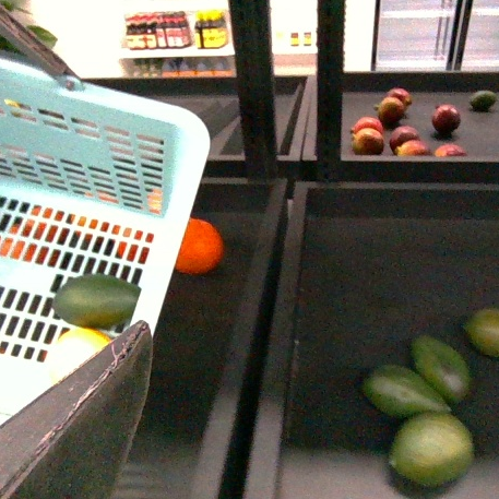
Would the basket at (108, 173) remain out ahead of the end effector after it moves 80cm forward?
nope
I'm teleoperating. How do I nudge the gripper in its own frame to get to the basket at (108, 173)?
left: 20.6cm, down: 9.7cm and forward: 35.8cm
